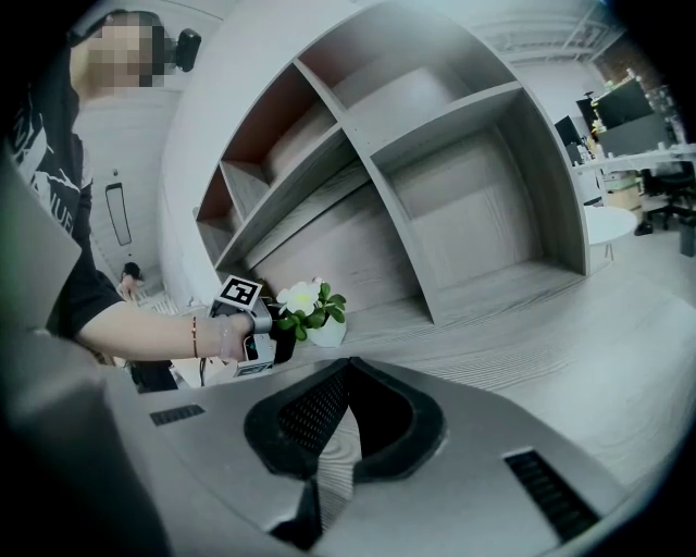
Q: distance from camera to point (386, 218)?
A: 13.2 in
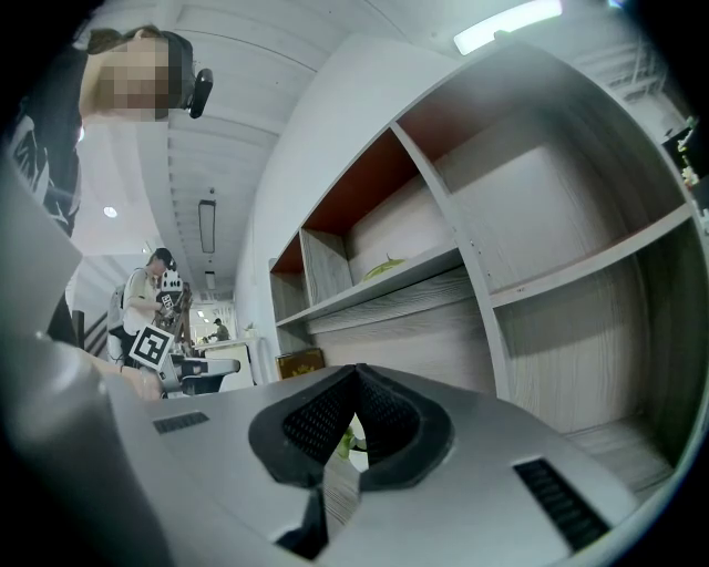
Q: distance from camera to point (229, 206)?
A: 76.0 in
